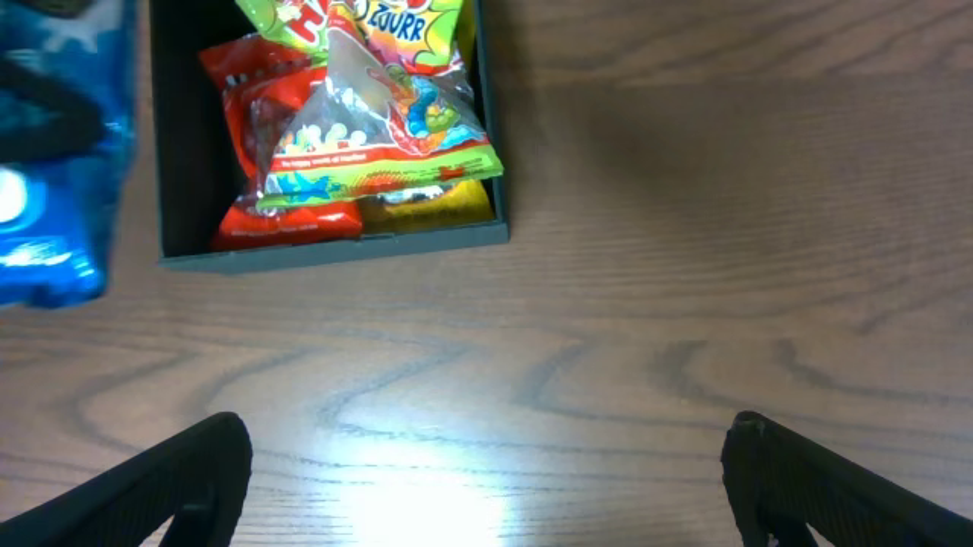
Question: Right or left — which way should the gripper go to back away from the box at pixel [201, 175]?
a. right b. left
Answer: a. right

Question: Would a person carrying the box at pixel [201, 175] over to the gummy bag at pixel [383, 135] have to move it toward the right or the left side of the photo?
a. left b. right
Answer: b. right

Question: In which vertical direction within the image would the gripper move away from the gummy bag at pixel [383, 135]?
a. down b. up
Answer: a. down

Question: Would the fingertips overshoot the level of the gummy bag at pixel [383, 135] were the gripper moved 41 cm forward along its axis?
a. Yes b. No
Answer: a. Yes

